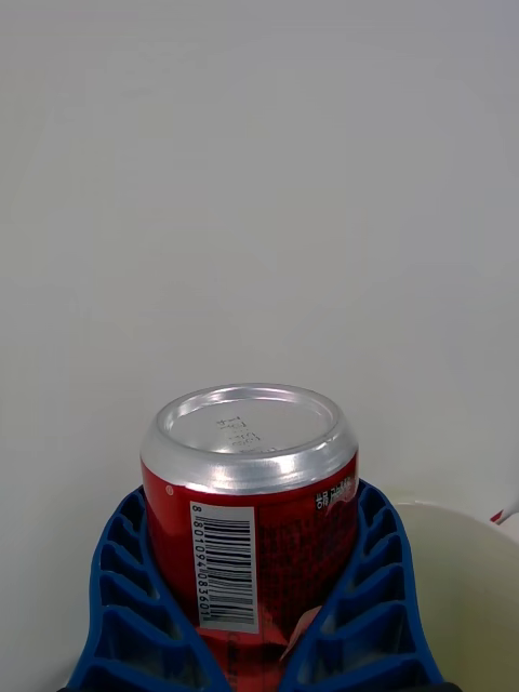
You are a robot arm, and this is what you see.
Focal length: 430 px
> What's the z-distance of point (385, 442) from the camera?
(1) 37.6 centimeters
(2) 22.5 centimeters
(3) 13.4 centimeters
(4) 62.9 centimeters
1
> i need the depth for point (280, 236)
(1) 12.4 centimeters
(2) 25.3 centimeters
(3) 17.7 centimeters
2
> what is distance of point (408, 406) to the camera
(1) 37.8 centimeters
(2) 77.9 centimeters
1
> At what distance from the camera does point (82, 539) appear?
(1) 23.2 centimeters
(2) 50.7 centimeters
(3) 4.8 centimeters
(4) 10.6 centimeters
1
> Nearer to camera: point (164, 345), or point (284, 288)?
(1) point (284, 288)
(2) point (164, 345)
2
